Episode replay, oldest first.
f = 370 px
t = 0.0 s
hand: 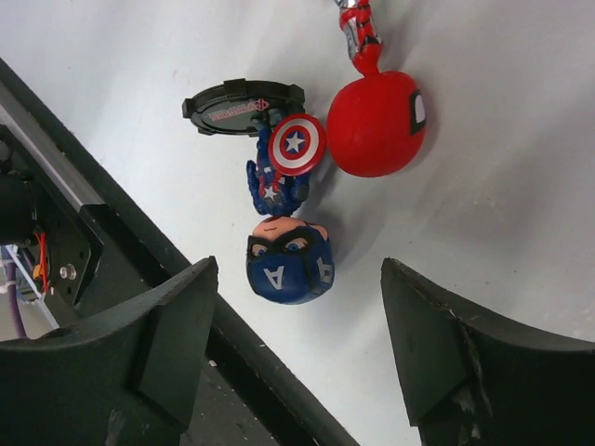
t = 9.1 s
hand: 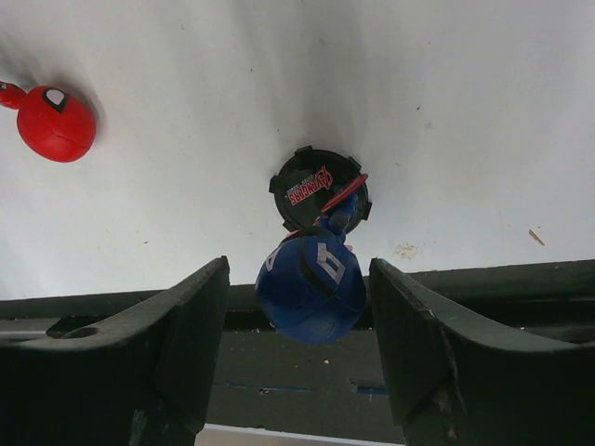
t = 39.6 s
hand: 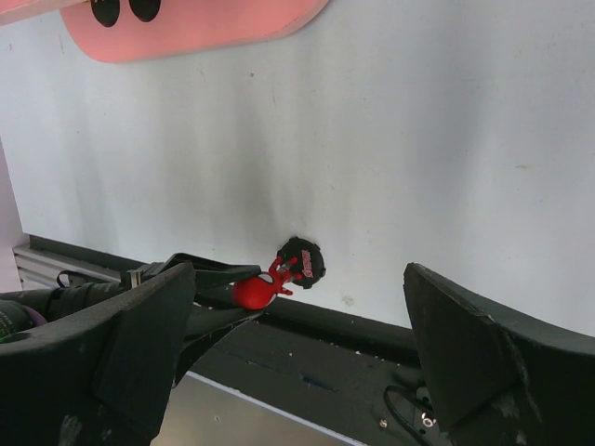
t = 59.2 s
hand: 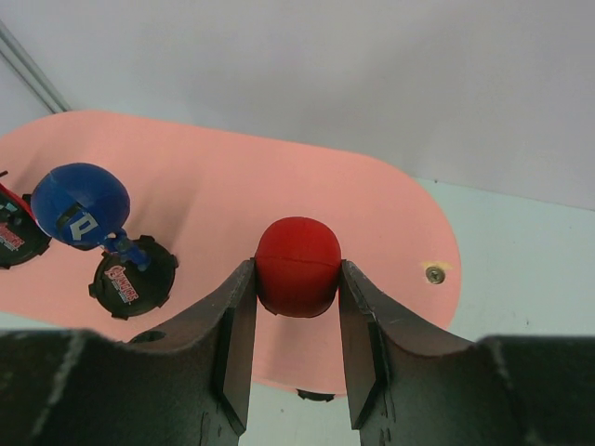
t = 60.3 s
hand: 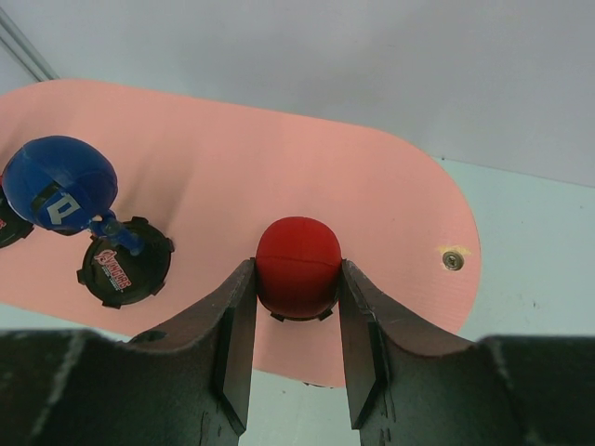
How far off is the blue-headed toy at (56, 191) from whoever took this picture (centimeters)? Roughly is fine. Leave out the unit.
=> 15
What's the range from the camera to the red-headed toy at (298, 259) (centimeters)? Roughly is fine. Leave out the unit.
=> 14
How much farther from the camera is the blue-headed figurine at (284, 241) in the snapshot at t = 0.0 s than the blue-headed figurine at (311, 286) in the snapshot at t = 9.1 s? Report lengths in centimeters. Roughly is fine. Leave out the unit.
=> 3
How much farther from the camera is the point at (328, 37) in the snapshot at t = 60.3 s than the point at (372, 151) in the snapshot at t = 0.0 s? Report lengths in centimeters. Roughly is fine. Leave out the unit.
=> 36
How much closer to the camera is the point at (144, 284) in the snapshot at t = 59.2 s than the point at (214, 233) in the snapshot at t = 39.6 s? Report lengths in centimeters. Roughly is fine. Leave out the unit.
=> 22
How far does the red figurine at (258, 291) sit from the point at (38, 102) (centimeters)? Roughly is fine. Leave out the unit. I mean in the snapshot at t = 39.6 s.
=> 52
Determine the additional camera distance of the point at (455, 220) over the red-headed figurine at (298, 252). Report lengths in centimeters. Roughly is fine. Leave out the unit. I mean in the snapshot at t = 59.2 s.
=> 52
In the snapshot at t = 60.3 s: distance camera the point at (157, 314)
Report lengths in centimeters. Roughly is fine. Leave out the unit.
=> 22
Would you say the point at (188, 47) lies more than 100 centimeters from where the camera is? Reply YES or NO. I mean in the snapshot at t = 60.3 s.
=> NO
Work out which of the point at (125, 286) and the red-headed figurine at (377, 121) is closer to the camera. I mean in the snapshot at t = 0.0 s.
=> red-headed figurine at (377, 121)
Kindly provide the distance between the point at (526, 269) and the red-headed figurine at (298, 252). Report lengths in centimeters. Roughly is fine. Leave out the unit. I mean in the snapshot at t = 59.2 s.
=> 62
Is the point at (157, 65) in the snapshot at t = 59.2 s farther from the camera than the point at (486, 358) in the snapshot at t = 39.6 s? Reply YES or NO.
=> YES
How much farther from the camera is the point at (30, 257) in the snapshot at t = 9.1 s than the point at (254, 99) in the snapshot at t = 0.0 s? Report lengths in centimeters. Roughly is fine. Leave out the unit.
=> 17
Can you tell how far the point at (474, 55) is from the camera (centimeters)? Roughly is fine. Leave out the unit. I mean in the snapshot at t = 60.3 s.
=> 47
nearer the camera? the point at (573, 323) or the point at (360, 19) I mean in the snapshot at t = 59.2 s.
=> point at (360, 19)
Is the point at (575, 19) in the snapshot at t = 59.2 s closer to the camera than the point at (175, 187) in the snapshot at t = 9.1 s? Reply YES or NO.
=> NO
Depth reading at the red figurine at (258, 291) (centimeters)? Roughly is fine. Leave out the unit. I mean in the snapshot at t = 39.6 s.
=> 33
